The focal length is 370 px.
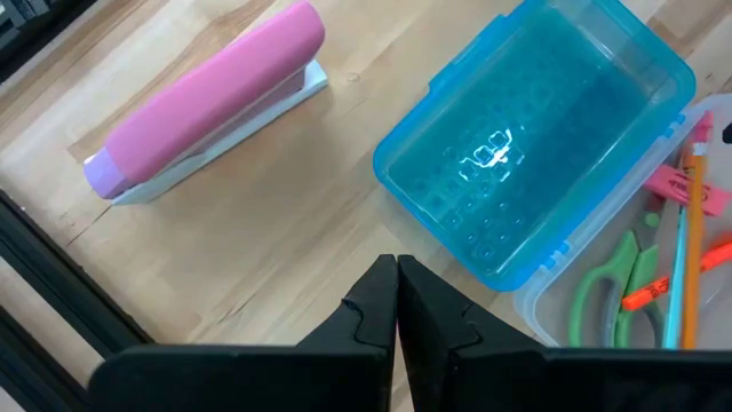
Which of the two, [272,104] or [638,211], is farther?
[638,211]

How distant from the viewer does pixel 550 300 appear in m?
0.279

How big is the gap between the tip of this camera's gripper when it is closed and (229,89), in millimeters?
161

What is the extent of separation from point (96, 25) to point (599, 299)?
0.439 metres

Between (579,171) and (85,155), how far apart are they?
1.231 feet

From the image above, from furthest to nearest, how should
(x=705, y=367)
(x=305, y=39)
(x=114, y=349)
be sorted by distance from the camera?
1. (x=114, y=349)
2. (x=305, y=39)
3. (x=705, y=367)

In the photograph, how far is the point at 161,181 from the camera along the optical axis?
9.89 inches

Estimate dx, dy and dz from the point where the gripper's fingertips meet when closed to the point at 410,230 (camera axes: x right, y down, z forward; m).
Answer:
(0.021, -0.003, 0.169)

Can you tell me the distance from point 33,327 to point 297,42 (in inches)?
10.43

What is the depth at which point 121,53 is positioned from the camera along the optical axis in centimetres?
28.0

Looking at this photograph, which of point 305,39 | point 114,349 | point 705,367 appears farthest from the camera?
point 114,349

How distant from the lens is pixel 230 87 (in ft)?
0.690

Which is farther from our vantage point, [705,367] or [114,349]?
[114,349]

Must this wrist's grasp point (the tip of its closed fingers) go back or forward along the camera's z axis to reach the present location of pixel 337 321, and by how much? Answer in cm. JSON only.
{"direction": "back", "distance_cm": 4.3}

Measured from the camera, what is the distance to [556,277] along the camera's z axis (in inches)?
11.11

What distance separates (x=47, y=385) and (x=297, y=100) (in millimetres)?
261

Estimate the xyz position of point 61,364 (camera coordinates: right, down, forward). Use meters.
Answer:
(-0.212, 0.107, 0.253)

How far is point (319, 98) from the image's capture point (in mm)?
285

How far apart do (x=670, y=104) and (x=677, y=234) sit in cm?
9.9

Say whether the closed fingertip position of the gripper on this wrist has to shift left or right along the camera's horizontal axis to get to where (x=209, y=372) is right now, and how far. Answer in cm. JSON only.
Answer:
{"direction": "left", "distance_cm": 2.5}

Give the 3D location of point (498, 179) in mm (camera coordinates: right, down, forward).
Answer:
(100, -23, 285)

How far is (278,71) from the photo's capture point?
212 mm

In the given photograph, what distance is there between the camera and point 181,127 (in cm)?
21.3

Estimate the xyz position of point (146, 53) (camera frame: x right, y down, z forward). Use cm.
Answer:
(-17.0, -12.0, 28.1)

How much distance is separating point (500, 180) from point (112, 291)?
29.7 cm

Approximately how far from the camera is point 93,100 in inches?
10.82
